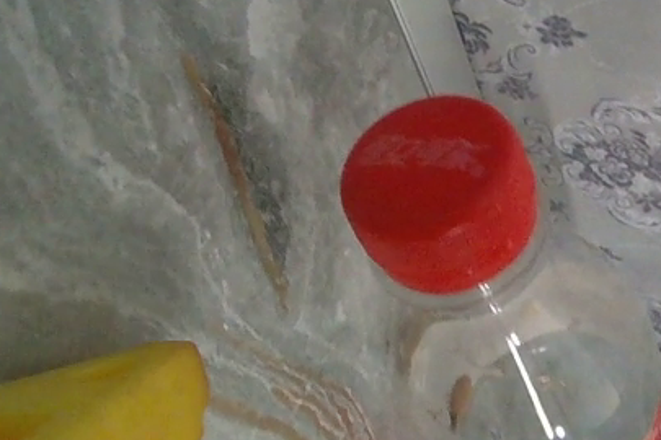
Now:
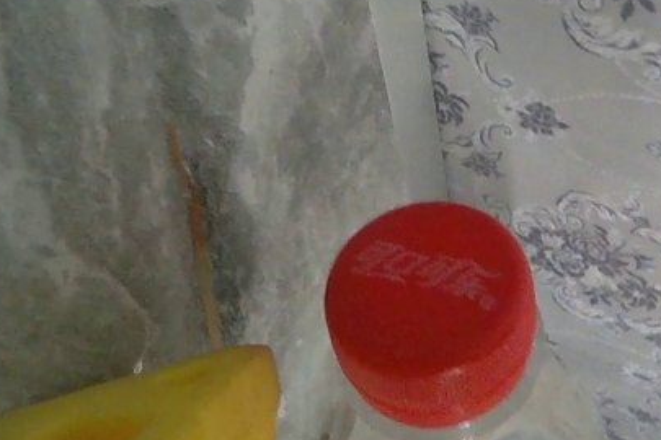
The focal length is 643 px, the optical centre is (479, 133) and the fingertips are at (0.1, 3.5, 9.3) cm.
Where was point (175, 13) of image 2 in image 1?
out of view
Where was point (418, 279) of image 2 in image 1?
[417, 160]
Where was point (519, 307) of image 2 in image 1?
[508, 172]
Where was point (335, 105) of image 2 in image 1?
[340, 29]
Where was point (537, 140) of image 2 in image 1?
[560, 54]
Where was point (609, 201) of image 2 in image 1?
[640, 103]
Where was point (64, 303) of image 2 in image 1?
[120, 206]
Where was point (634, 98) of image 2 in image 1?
out of view
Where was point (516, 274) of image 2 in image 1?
[504, 146]
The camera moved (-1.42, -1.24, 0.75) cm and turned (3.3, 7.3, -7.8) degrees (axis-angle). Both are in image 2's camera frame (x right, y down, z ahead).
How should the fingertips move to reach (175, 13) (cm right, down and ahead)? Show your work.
Same point in image 1: out of view, so can't triangulate
Depth by eye ≈ 7.7 cm
Right of the camera = (x − centre x) × depth / focal length = (175 − 479) × 7.7 / 643 = -3.6 cm
Down from the camera = (y − centre y) × depth / focal length = (13 − 133) × 7.7 / 643 = -1.4 cm
Offset = (right, down, depth) − fingertips = (-3.6, -1.4, 7.7) − (0.1, 3.5, 9.3) = (-3.7, -4.9, -1.6) cm
Would closing now pinch that exact spot? no
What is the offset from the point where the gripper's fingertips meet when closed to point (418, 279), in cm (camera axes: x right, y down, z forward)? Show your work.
Same point in image 1: (417, 160)
Lens distortion: small
Without the rotation = (417, 160) rotated by (-3.3, -7.3, 7.8) degrees = (327, 184)
Disparity in y = 184 − 279 = -95 px
Pixels from centre = 184 − 133 = 51 px
Depth = (focal length × move down − pixels from centre × move ahead) / disparity = (643 × (-1.24) − 51 × 0.75) / (-95) = (-797.32 − 38.25) / (-95) = -835.57 / (-95) = 8.8 cm
Right of the camera = (x − centre x) × depth / focal length = (418 − 479) × 8.8 / 643 = -0.8 cm
Down from the camera = (y − centre y) × depth / focal length = (279 − 133) × 8.8 / 643 = 2.0 cm
Offset = (right, down, depth) − fingertips = (-0.8, 2.0, 8.8) − (0.1, 3.5, 9.3) = (-0.9, -1.5, -0.5) cm
Would closing now pinch that exact spot? maybe
